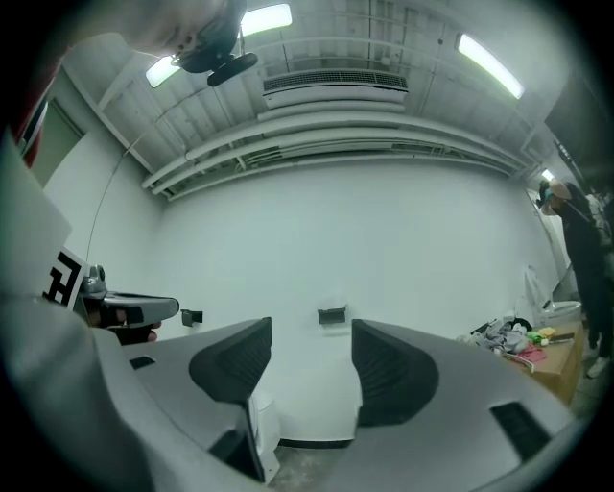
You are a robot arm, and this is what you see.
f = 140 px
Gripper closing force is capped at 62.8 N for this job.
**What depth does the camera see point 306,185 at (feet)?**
~4.8 feet

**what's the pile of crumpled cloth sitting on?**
It's on top of a brown box or table on the right side.

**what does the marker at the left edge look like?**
It has a blocky black pattern on a white background.

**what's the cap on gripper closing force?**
The closing force is capped at 62.8 N.

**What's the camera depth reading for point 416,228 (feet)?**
~3.7 feet

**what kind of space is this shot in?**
It's an indoor room with plain white walls, exposed ceiling pipes and strip lights.

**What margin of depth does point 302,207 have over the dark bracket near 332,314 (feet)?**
~1.3 feet

